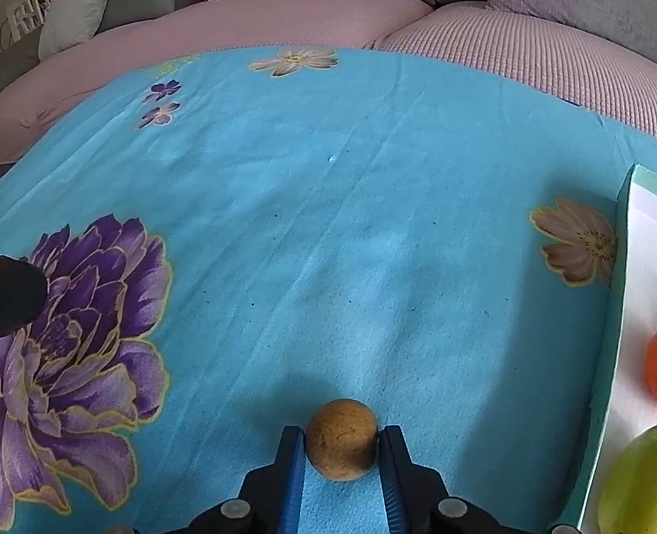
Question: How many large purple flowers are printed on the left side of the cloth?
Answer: There is one large purple flower on the left side of the cloth.

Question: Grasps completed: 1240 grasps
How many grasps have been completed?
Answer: 1240 grasps have been completed.

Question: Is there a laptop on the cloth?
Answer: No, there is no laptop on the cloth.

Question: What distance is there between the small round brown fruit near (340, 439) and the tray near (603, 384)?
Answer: The real-world distance between the small round brown fruit near (340, 439) and the tray near (603, 384) is approximately 9.5cm.

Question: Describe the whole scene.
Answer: A gripper with black jaws is at a small round brown object on a blue cloth printed with flowers. On the right is part of a white box or tray with a green rim, holding a green item and an orange-red one. Pink upholstery or bedding and cushions are in the background.

